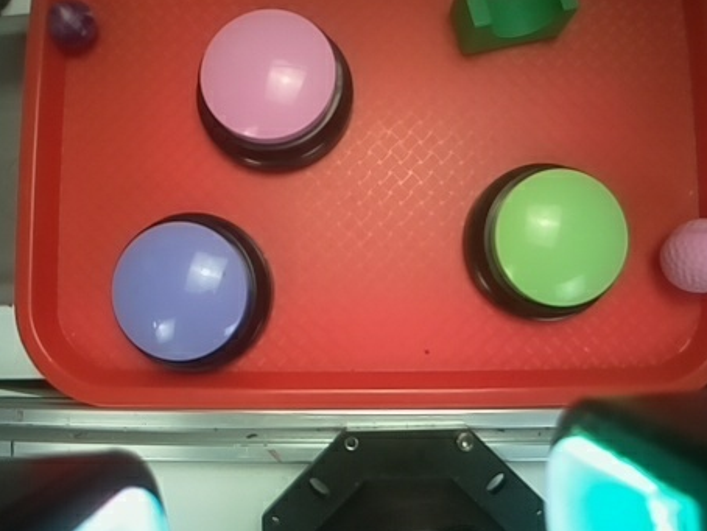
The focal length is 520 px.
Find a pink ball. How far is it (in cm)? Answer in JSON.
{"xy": [701, 256], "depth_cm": 26.4}
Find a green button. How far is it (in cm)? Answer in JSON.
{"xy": [559, 235], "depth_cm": 26.6}
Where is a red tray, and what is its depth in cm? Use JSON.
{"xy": [390, 358], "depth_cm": 29.8}
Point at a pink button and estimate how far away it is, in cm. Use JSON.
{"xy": [270, 78], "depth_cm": 26.5}
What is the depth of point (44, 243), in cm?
29.3
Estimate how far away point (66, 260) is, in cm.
29.9
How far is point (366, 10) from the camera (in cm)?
30.8
